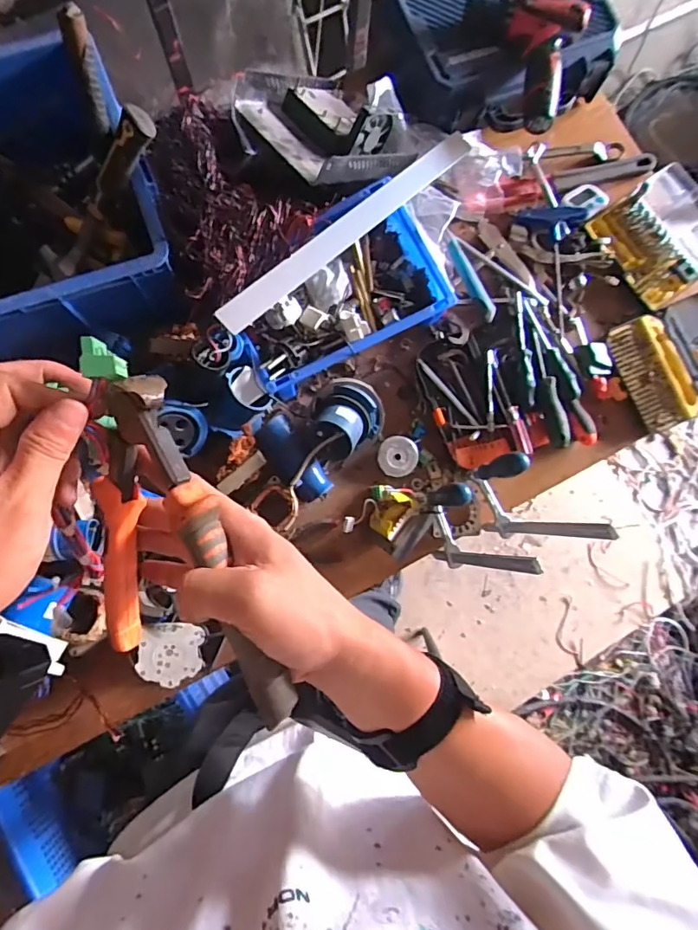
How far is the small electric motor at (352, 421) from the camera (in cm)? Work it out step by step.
Edge pixels: (342, 378), (342, 462)
Real span ≈ 12.4 cm
Span in the image = 462 − 378 = 84 px
Focal length ≈ 500 px
Distance = focal length × real span / span in the image = 500 × 12.4 / 84 = 73.8 cm
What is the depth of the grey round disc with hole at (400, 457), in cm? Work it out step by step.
Edge pixels: (398, 435), (398, 478)
Real span ≈ 6.8 cm
Span in the image = 478 − 435 = 43 px
Distance = focal length × real span / span in the image = 500 × 6.8 / 43 = 79.1 cm
